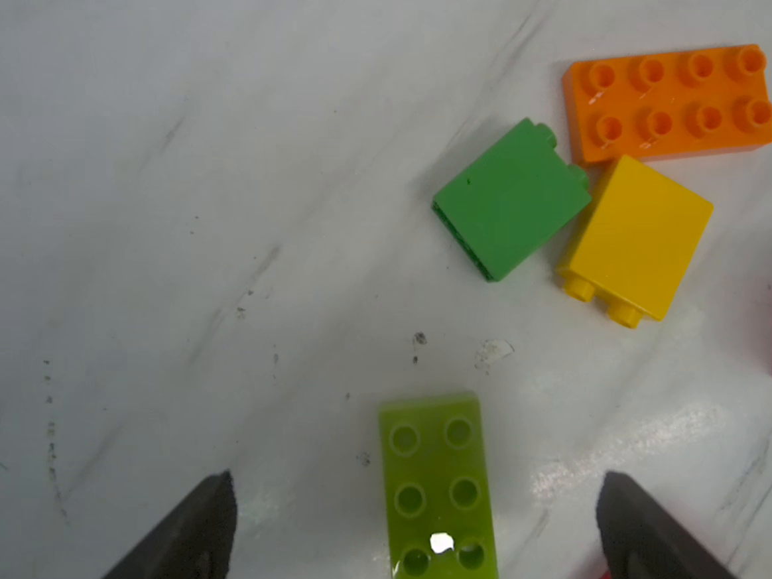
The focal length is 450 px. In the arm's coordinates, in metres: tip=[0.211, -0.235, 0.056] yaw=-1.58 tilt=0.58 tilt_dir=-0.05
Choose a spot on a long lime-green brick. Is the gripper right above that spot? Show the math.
Long lime-green brick: at (440, 524)
Going straight down, the gripper lands at: (416, 446)
Offset right in the image ~ 0.007 m
Offset up in the image ~ -0.021 m
Image right, in the arm's axes = (cos(yaw), sin(yaw)) = (cos(-1.58), sin(-1.58)) = (-0.009, -1.000)
Image up, in the arm's axes = (-sin(yaw), cos(yaw)) = (1.000, -0.009)
Move = offset right * image right + offset up * image up = 0.007 * (-0.009, -1.000) + (-0.021) * (1.000, -0.009) = (-0.021, -0.007) m
Target = tip + move = (0.211, -0.235) + (-0.021, -0.007) = (0.190, -0.242) m
Length of the move = sqrt((-0.021)**2 + (-0.007)**2) = 0.022 m
Lined up (within 0.02 m)? 0.022 >= 0.02, so no
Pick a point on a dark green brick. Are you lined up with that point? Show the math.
Dark green brick: at (513, 198)
Going straight down, the gripper lands at: (416, 446)
Offset right in the image ~ 0.029 m
Offset up in the image ~ 0.069 m
Image right, in the arm's axes = (cos(yaw), sin(yaw)) = (cos(-1.58), sin(-1.58)) = (-0.009, -1.000)
Image up, in the arm's axes = (-sin(yaw), cos(yaw)) = (1.000, -0.009)
Move = offset right * image right + offset up * image up = 0.029 * (-0.009, -1.000) + 0.069 * (1.000, -0.009) = (0.069, -0.030) m
Target = tip + move = (0.211, -0.235) + (0.069, -0.030) = (0.280, -0.265) m
Length of the move = sqrt(0.069**2 + (-0.030)**2) = 0.075 m
Lined up (within 0.02 m)? 0.075 >= 0.02, so no
